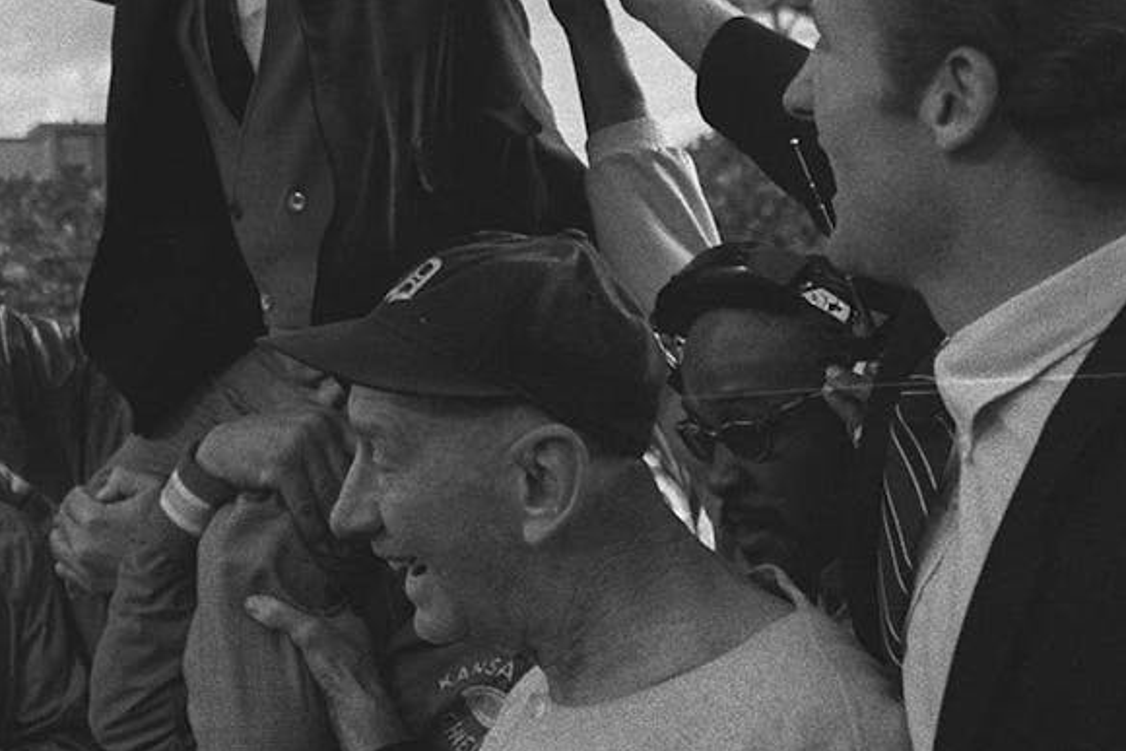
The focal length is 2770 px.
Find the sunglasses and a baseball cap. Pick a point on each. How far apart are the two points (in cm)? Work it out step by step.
Sunglasses: at (744, 427), depth ≈ 234.6 cm
Baseball cap: at (503, 336), depth ≈ 214.3 cm
Offset in the image plane ≈ 24.1 cm
Depth offset = 234.6 − 214.3 = 20.3 cm
Total distance = √(offset in the image plane² + depth offset²) = √(24.1² + 20.3²) = 31.5 cm
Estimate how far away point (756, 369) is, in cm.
233.3
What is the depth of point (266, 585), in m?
2.47
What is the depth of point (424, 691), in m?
2.47
